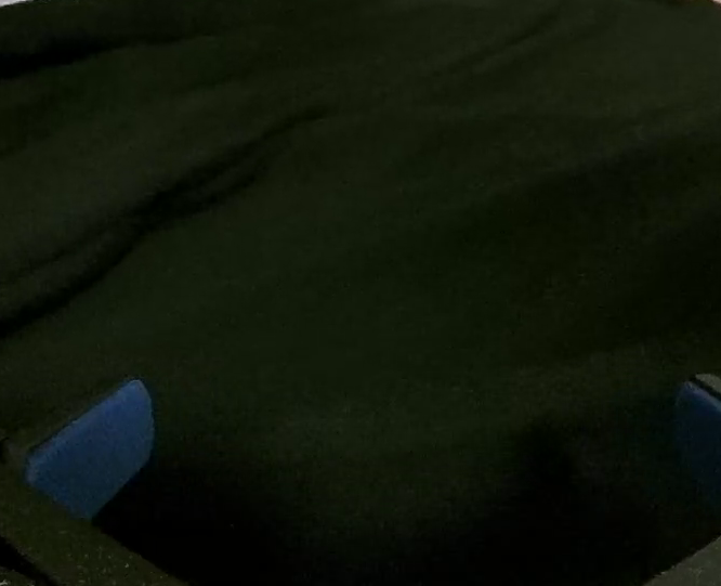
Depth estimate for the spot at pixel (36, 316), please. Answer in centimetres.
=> about 20.3cm
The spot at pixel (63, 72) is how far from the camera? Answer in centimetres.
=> about 29.6cm
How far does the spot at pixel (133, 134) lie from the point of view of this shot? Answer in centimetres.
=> about 26.6cm
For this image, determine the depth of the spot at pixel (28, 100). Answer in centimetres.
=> about 27.6cm
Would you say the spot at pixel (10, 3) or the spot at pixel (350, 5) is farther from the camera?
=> the spot at pixel (350, 5)
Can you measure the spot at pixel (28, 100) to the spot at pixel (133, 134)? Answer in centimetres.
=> about 4.9cm
